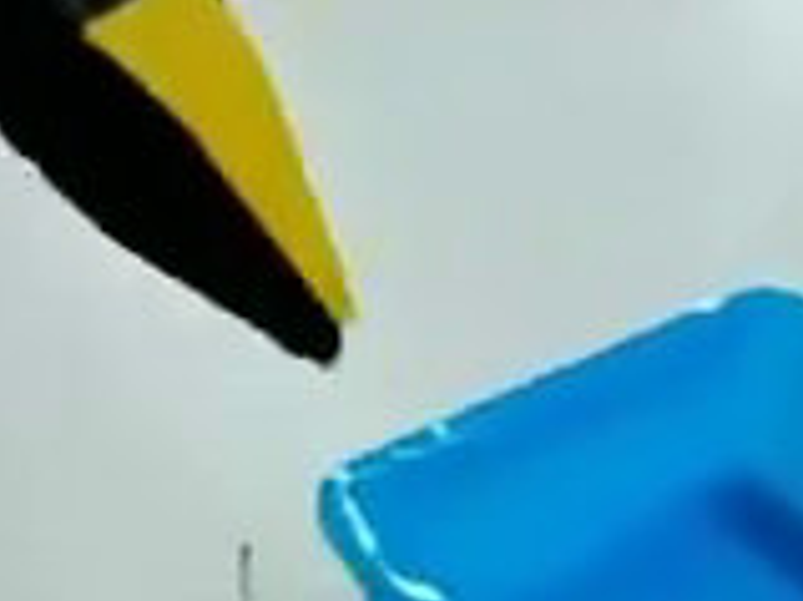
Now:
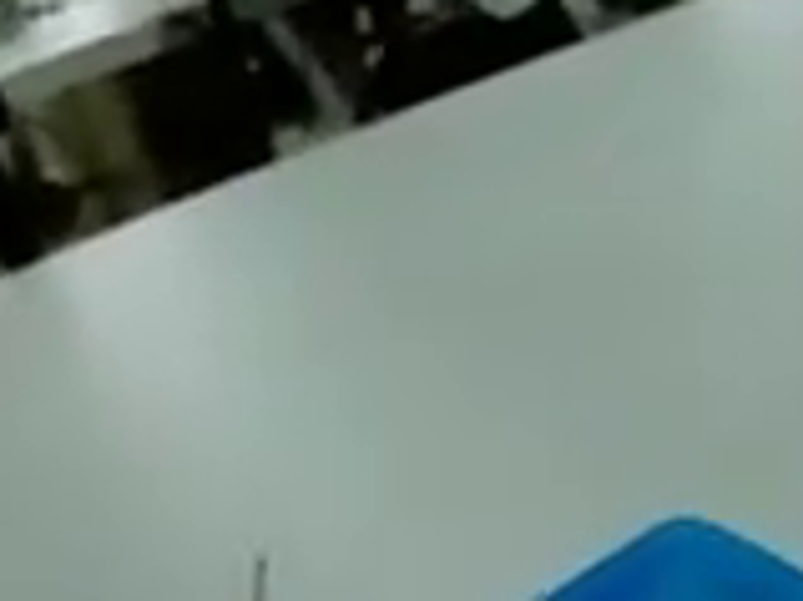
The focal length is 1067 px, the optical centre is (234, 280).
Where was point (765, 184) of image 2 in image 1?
out of view
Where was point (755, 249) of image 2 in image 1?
out of view
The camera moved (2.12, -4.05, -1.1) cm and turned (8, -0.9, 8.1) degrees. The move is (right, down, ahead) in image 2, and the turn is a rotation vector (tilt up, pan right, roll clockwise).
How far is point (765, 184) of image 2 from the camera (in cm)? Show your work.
Match in image 1: out of view, so can't triangulate
Estimated depth ≈ 50.9 cm
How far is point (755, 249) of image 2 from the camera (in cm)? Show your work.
Match in image 1: out of view, so can't triangulate
Estimated depth ≈ 44.8 cm
